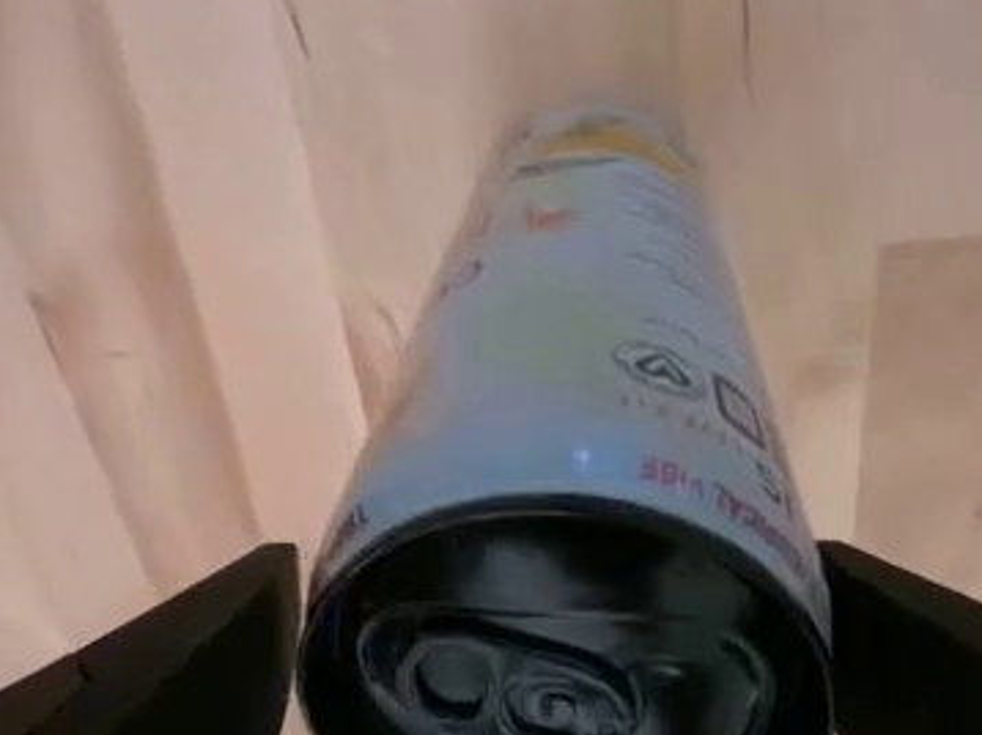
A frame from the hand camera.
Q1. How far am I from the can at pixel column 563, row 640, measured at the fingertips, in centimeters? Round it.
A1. 2 cm in a straight line.

